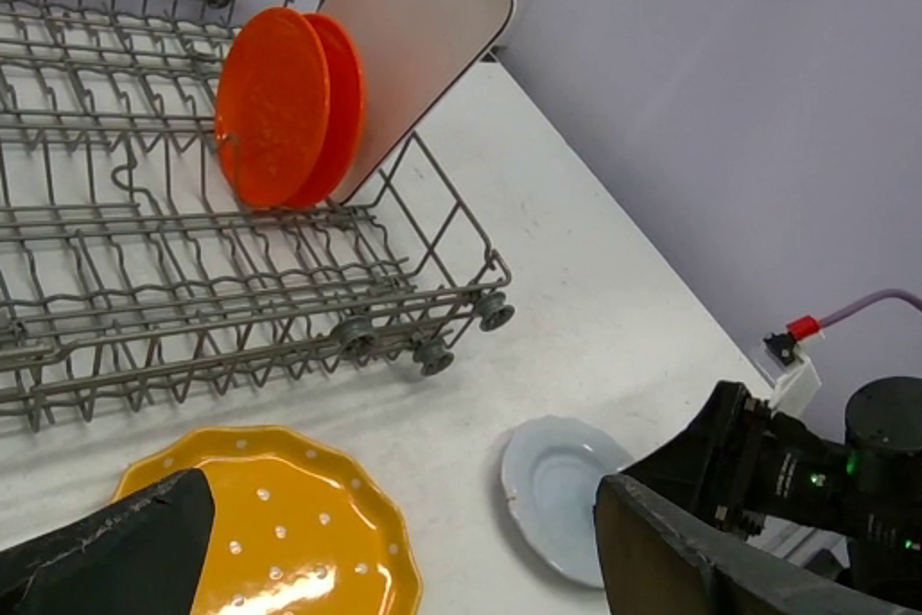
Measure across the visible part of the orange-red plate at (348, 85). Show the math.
Physical size ≈ 12.9 cm
Edge pixels: (320, 201), (339, 26)
Apparent size = sqrt((339 - 320)^2 + (201 - 26)^2) = 176 px
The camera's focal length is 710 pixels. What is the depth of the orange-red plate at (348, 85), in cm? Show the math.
Distance = focal length * physical size / apparent size = 710 * 12.9 / 176 = 52.0 cm
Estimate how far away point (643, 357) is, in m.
0.719
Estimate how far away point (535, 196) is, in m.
0.802
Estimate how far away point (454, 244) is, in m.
0.691
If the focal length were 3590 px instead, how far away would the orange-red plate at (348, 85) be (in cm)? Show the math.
Distance = focal length * physical size / apparent size = 3590 * 12.9 / 176 = 263.1 cm
